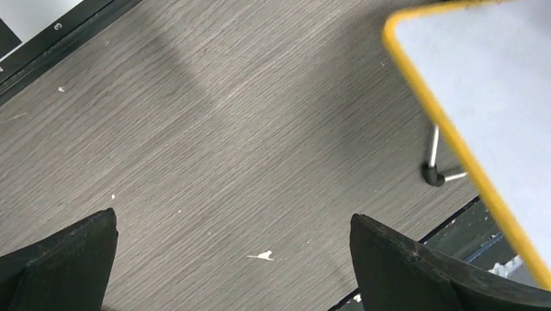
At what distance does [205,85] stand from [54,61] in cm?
8.6

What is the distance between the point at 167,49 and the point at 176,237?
128mm

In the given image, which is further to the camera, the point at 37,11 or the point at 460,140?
the point at 460,140

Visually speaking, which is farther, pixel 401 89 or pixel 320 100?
pixel 401 89

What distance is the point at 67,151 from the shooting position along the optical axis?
0.224m

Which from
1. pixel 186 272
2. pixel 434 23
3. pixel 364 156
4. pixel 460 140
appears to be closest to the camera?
pixel 460 140

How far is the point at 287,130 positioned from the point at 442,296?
201 millimetres

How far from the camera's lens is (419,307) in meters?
0.095

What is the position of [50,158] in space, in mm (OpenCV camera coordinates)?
(-132, 1, 221)

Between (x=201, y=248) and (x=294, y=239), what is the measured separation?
0.076 m

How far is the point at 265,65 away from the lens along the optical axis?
25.4cm

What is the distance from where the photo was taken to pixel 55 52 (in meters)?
0.186

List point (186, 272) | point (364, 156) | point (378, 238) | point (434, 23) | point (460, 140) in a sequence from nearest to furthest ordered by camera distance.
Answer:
1. point (378, 238)
2. point (460, 140)
3. point (434, 23)
4. point (186, 272)
5. point (364, 156)

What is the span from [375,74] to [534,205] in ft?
0.421

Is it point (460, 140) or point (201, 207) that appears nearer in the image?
point (460, 140)

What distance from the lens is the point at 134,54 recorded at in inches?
8.66

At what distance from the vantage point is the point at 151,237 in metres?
0.266

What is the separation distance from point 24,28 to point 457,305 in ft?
0.663

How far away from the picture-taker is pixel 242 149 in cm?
26.9

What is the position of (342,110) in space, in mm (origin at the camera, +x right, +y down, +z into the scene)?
(47, -32, 290)

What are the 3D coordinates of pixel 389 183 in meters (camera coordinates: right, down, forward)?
(0.093, 0.023, 0.334)

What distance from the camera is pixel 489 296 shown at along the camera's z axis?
0.072 metres

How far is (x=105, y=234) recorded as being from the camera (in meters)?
0.130
